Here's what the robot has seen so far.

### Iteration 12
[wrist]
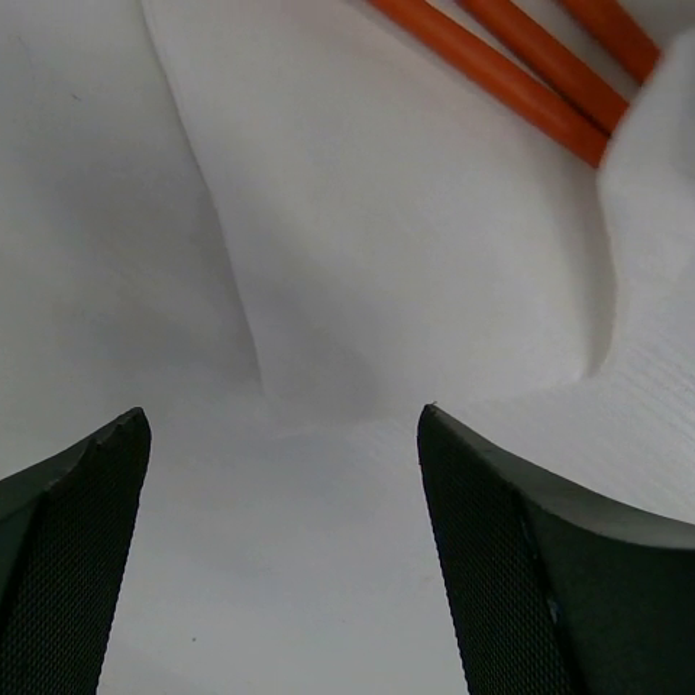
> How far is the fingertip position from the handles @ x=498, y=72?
4.3 in
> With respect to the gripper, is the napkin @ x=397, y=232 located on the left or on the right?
Right

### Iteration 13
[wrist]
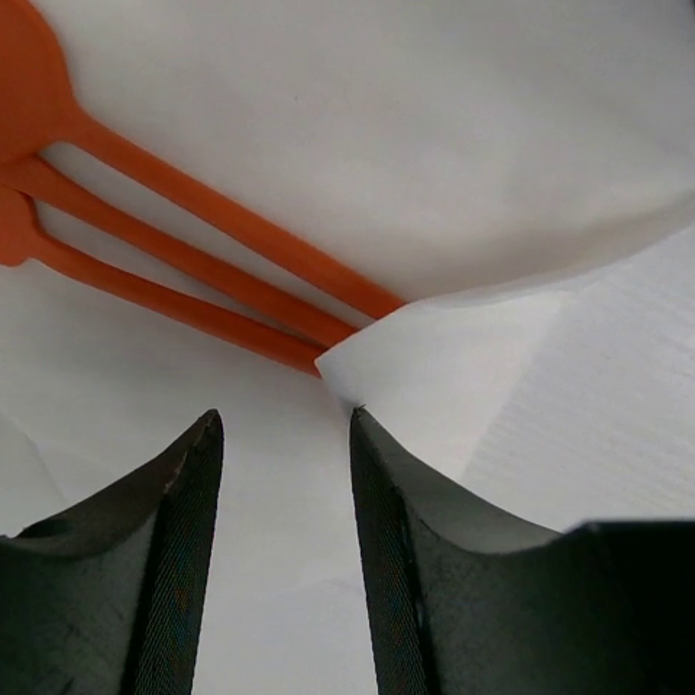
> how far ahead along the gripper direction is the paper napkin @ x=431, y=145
1.6 in
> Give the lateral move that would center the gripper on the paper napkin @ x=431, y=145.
1.4 in to the right

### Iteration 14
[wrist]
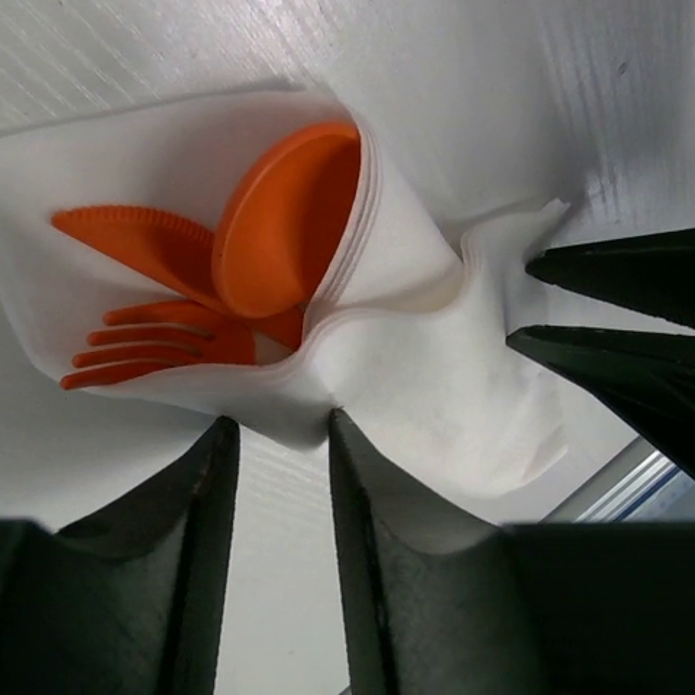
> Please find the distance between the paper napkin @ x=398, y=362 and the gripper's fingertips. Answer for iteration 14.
1.5 in
